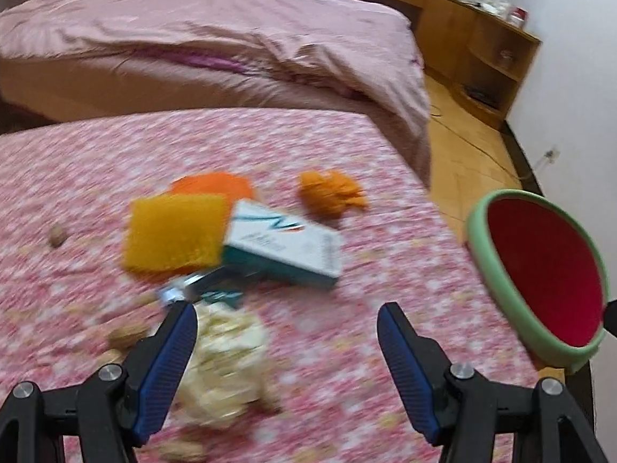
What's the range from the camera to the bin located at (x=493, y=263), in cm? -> 27.0 cm.
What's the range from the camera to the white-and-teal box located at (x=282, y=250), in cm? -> 23.3 cm.
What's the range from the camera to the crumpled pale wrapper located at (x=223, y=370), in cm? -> 15.1 cm.
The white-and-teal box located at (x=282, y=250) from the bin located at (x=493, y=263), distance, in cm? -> 20.5 cm.
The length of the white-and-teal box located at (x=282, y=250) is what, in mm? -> 90 mm.
